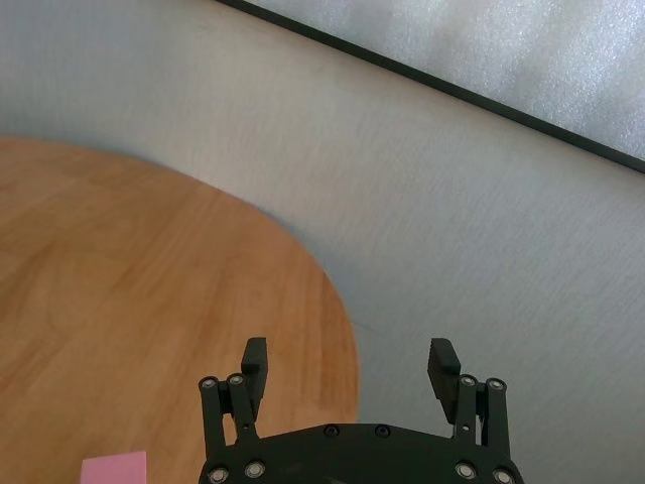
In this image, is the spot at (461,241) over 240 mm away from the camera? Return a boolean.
True
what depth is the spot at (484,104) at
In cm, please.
43.9 cm
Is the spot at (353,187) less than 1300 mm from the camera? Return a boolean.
True
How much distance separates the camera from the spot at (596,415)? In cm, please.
58.4 cm
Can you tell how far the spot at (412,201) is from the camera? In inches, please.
20.8 in
